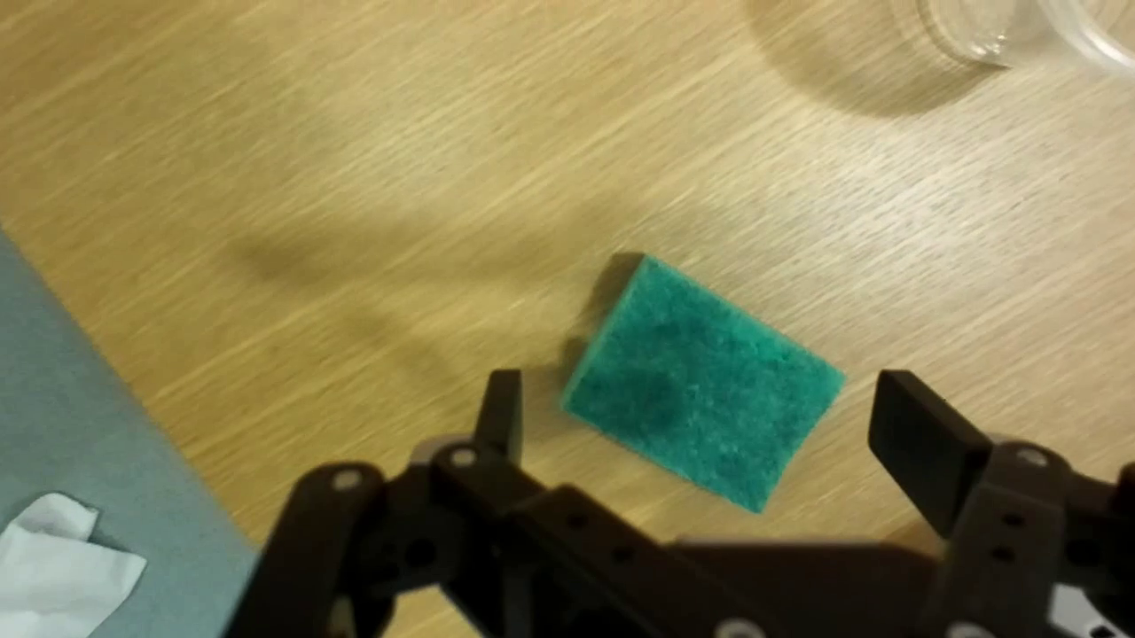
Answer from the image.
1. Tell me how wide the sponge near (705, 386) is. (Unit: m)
0.062
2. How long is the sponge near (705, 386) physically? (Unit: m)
0.088
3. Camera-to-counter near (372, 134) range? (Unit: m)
0.222
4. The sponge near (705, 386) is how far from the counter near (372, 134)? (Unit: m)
0.144
